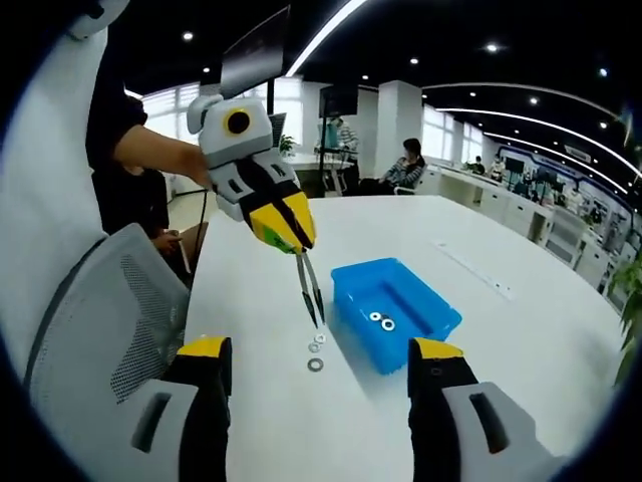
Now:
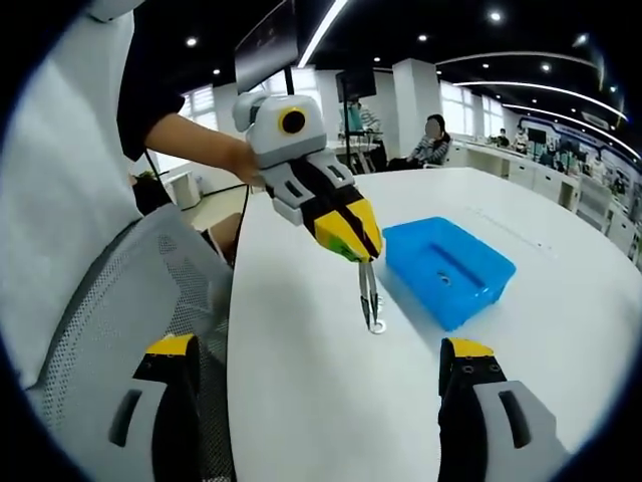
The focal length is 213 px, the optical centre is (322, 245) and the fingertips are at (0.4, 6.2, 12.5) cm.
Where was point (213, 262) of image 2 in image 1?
[171, 283]
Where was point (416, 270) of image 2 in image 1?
[362, 311]
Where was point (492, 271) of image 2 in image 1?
[437, 318]
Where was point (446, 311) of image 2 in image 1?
[385, 356]
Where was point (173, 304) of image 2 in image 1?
[133, 326]
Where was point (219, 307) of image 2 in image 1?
[176, 327]
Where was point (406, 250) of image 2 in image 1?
[356, 289]
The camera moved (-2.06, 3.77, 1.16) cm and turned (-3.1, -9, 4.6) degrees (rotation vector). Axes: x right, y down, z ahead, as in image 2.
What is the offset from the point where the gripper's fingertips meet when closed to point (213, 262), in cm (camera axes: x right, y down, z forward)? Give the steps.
Match in image 1: (171, 283)
Lens distortion: too large to triangulate
Depth ~ 31.3 cm
Right of the camera ~ -17.7 cm
Down from the camera ~ 2.8 cm
Offset = (right, down, depth) - fingertips = (-17.7, 2.8, 31.3) - (0.4, 6.2, 12.5) = (-18.1, -3.4, 18.8) cm
Between the fingers? no
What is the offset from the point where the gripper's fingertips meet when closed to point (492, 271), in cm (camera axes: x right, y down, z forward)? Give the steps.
Match in image 1: (437, 318)
Lens distortion: too large to triangulate
Depth ~ 21.5 cm
Right of the camera ~ 22.7 cm
Down from the camera ~ 3.5 cm
Offset = (right, down, depth) - fingertips = (22.7, 3.5, 21.5) - (0.4, 6.2, 12.5) = (22.3, -2.7, 9.0) cm
Between the fingers? no
